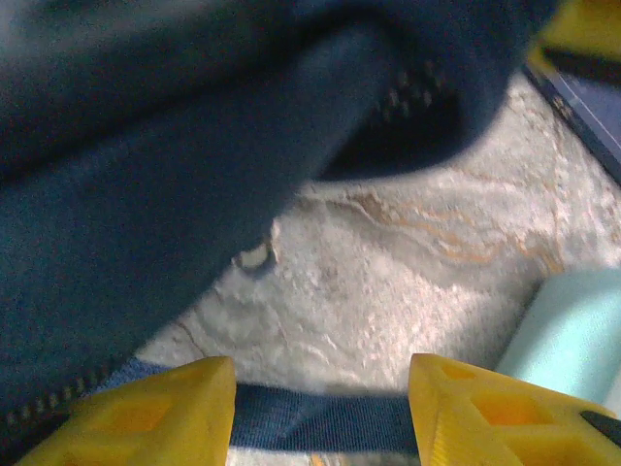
Aligning the fingers with the dark strap seen at [281, 423], as seen in the wrist camera, takes a vertical move of 8 cm down.
In this image, the dark strap seen at [281, 423] sits on the gripper's left.
The forward distance from the fingertips along the approach axis to the dark strap seen at [281, 423] is 4 cm.
